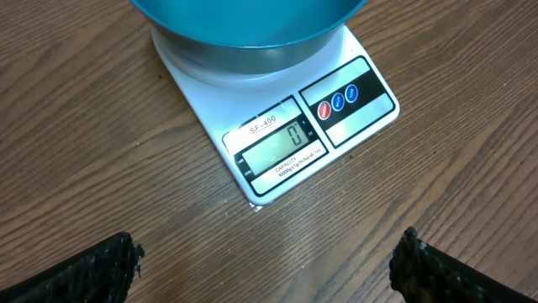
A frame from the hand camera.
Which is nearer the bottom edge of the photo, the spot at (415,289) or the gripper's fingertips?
the spot at (415,289)
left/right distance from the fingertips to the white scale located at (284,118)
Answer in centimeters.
right: 1.2 cm
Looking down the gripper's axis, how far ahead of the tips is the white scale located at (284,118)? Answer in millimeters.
137 mm
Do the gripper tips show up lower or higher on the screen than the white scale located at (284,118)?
lower
